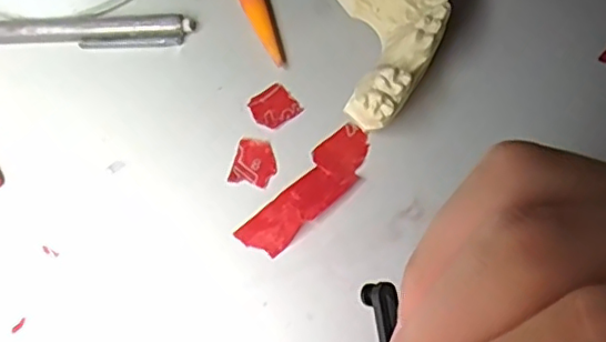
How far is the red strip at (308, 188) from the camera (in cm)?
21.7
